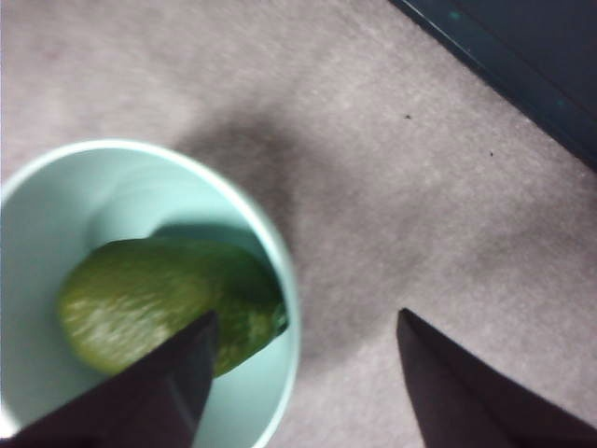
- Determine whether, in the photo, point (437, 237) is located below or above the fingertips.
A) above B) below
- A
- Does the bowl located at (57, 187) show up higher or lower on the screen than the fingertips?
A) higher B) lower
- A
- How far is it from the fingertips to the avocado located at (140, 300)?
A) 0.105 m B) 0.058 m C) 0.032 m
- B
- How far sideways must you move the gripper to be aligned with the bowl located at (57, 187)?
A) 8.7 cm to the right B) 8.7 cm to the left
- B
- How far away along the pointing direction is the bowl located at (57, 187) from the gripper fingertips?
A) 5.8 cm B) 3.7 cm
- B
